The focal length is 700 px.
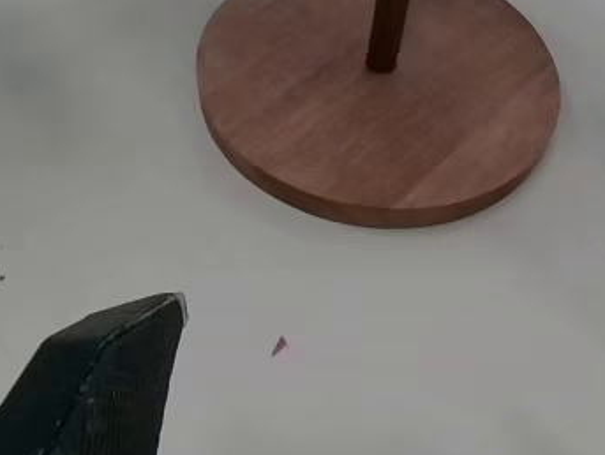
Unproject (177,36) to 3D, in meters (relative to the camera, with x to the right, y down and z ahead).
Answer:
(-0.049, -0.075, 0.280)

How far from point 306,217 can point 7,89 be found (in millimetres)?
119

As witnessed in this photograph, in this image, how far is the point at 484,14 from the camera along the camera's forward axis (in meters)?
0.283

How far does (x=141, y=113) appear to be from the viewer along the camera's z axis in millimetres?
259

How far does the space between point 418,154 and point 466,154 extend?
0.056ft

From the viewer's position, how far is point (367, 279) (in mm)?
227

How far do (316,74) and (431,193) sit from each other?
0.210 feet

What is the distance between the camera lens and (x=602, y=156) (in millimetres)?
261

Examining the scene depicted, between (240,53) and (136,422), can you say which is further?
(240,53)

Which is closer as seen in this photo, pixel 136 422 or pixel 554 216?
pixel 136 422

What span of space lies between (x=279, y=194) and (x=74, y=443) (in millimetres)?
176

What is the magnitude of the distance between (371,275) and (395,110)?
2.54 inches

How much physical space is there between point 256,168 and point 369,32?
79 mm

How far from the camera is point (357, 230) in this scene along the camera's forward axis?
0.237 m

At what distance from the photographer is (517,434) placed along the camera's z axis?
0.188 metres

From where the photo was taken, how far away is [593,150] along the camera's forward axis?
26.2 centimetres

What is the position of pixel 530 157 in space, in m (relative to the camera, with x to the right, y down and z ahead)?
(0.081, -0.025, 0.245)

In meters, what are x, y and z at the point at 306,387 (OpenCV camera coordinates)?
(0.001, 0.046, 0.200)

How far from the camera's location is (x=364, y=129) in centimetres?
24.7

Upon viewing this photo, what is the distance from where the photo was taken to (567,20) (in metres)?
0.304

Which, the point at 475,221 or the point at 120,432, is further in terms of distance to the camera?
the point at 475,221
